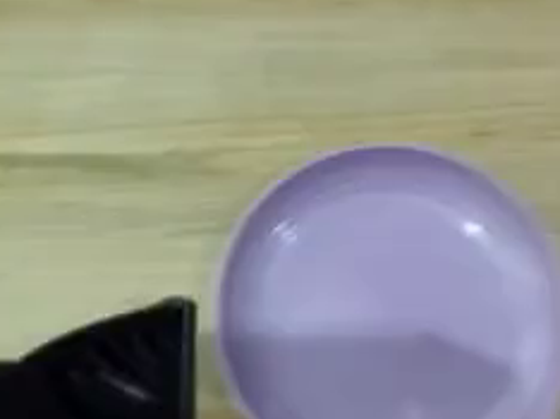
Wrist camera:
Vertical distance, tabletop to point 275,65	0 mm
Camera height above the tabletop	450 mm
